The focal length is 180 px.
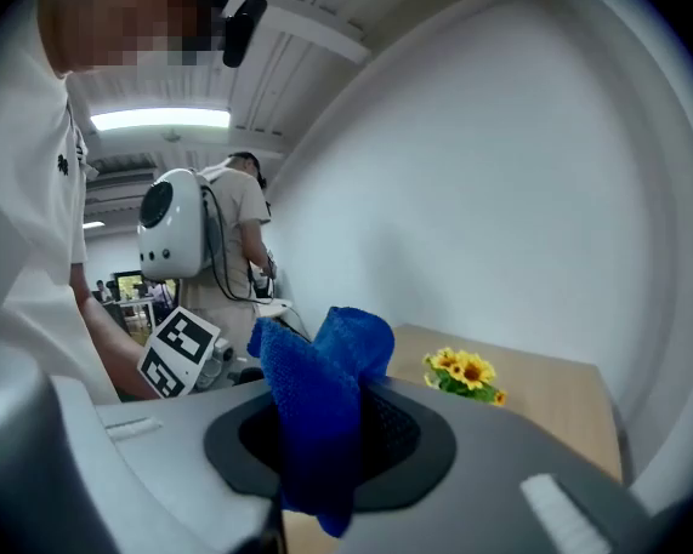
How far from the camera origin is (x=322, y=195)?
5.447 feet

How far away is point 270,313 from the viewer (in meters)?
1.412

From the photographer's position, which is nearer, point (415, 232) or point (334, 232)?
point (415, 232)

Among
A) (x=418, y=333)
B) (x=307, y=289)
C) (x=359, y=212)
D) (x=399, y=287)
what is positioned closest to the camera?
(x=418, y=333)

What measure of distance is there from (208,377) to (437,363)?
0.463 metres

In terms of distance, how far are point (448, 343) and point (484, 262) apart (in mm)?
400

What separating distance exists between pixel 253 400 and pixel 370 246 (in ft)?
4.084

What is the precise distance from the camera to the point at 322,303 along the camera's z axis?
73.99 inches

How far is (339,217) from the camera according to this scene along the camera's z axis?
1.497m

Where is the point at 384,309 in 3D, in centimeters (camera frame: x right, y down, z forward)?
(25.6, 22.1, 121.7)

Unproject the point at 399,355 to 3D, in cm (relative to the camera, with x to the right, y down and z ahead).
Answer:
(22.0, 32.0, 69.6)

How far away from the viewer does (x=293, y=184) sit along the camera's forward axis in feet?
7.066

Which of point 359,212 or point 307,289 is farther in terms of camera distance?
point 307,289

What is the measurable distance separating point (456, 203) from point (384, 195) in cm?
47.0

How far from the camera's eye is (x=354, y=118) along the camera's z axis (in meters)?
1.182

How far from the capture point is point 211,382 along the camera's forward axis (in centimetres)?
15.3

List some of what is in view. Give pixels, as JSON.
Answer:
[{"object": "cloth", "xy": [322, 403]}]

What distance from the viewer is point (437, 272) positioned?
896 mm
